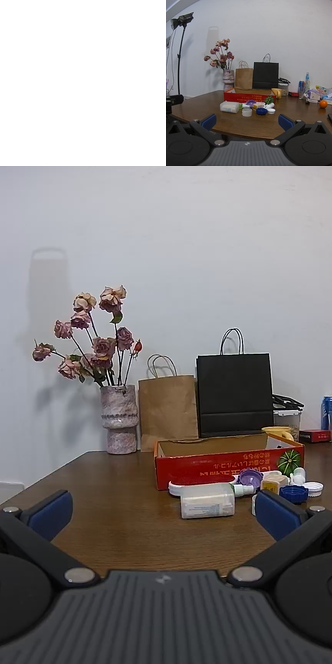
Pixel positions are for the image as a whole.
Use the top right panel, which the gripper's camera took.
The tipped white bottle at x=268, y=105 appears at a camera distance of 50.1 cm.
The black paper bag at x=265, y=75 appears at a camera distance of 93.3 cm.
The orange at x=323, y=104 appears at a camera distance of 49.7 cm.
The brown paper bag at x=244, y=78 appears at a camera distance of 103.2 cm.
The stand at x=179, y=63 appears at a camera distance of 92.0 cm.
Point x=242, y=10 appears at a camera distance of 105.1 cm.
